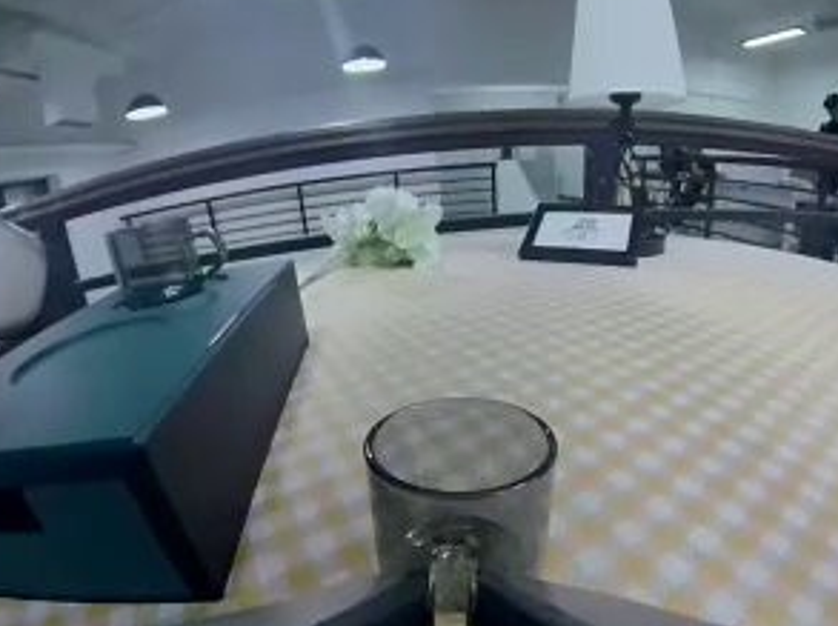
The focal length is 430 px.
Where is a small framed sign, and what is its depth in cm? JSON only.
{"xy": [562, 232], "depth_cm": 53.0}
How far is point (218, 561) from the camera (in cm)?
12.4
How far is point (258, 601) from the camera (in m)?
0.120
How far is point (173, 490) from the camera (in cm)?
10.5
